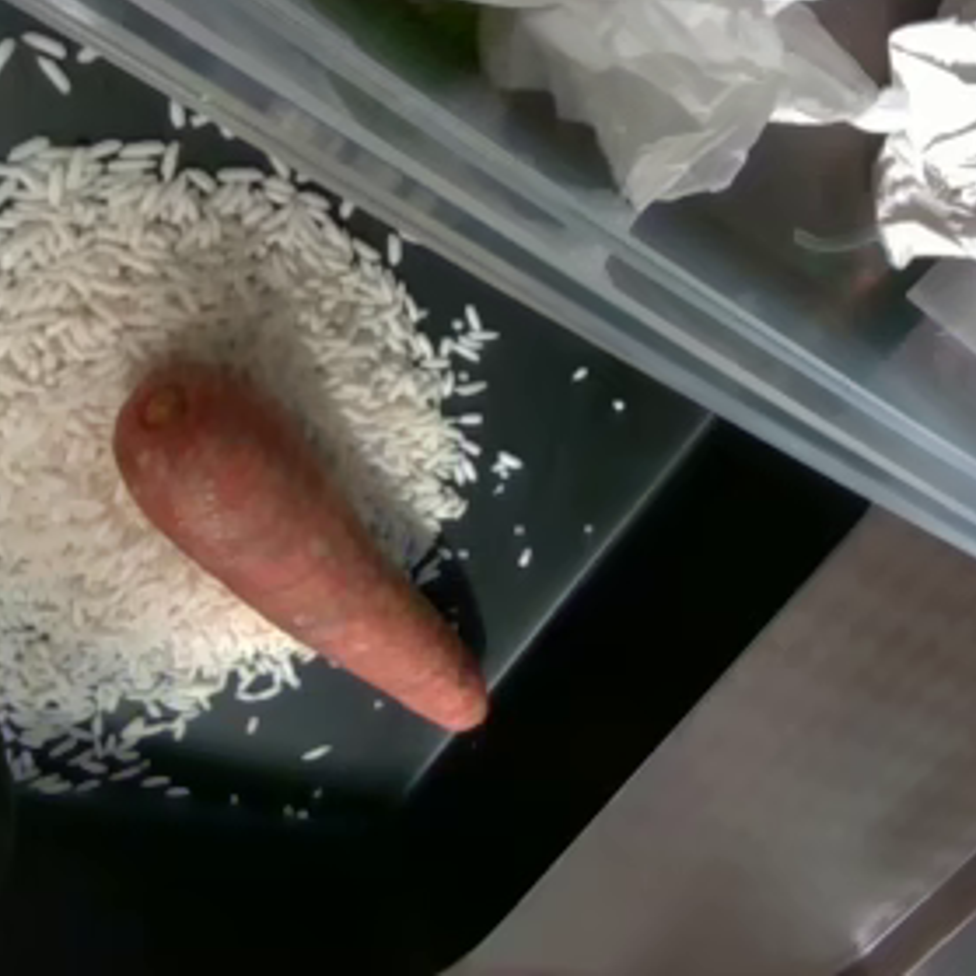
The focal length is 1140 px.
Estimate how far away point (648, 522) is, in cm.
26.8
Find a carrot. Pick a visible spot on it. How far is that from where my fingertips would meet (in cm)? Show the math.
Where the fingertips would meet: at (511, 750), depth ≈ 9.5 cm
Carrot: at (229, 488), depth ≈ 18.1 cm
Ahead = object depth − fingertip depth = 18.1 − 9.5 = 8.6 cm
Right of the fingertips ≈ -4.6 cm
Down from the fingertips ≈ -1.1 cm
Straight-line distance = √(ahead² + right² + down²) = √(8.6² + (-4.6)² + (-1.1)²) = 9.8 cm
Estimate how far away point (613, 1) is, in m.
0.15
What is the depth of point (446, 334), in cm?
22.0
